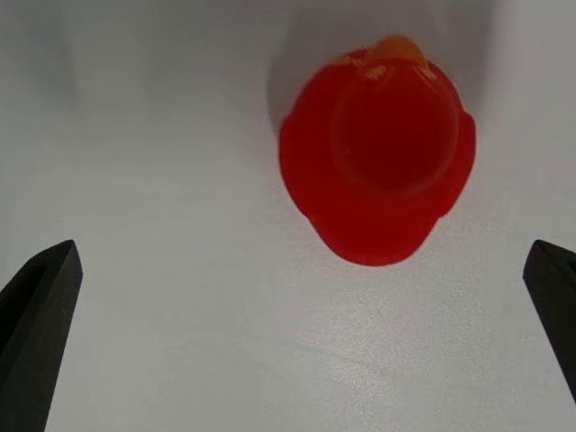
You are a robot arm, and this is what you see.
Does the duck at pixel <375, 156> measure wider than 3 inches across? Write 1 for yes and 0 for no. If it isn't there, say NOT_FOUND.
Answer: 0
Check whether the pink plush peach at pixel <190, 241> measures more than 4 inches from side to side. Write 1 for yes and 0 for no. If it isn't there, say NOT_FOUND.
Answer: NOT_FOUND
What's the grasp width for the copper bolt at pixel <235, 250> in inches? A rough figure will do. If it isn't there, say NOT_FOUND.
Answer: NOT_FOUND
